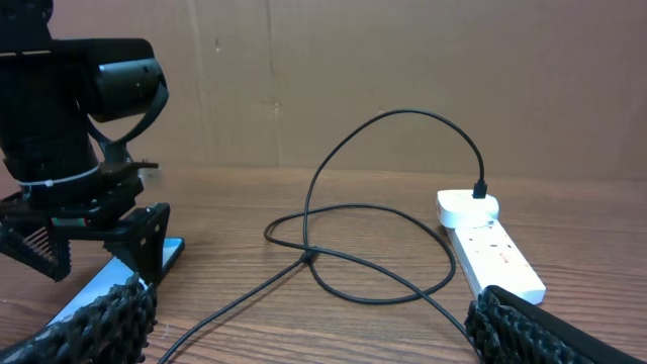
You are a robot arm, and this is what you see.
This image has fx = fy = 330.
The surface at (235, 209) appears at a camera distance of 506 millimetres.
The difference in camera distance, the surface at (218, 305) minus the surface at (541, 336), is 262 millimetres.
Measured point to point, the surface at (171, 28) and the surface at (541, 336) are 671 millimetres apart.
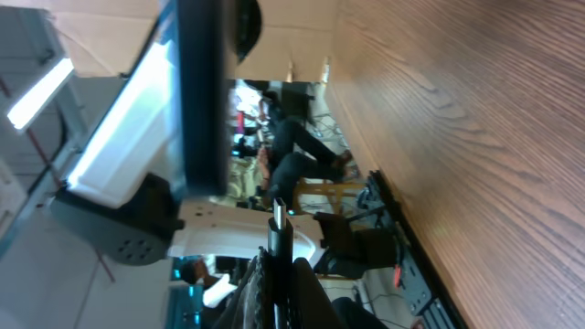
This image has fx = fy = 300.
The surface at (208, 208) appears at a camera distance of 381 millimetres.
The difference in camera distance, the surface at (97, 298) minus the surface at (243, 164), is 1726 millimetres.
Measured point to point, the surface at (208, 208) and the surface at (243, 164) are 2212 millimetres apart.
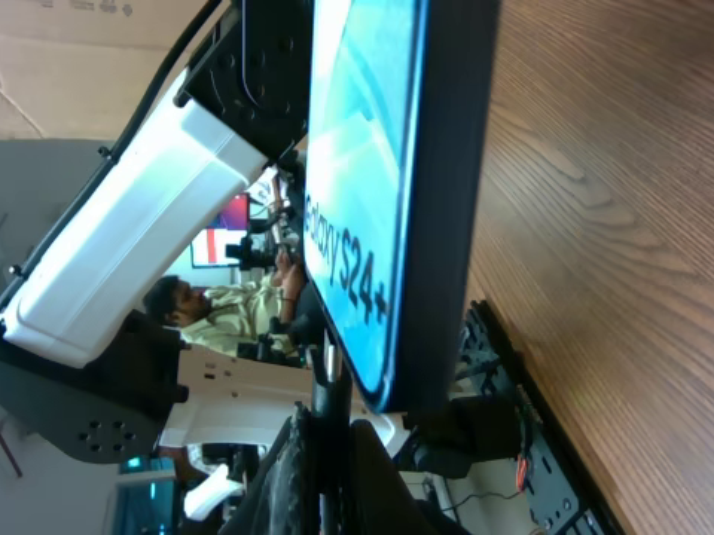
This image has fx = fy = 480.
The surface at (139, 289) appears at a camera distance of 294 millimetres.
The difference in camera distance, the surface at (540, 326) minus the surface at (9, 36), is -202 millimetres.
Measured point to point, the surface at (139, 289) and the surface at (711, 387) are 373 millimetres apart.
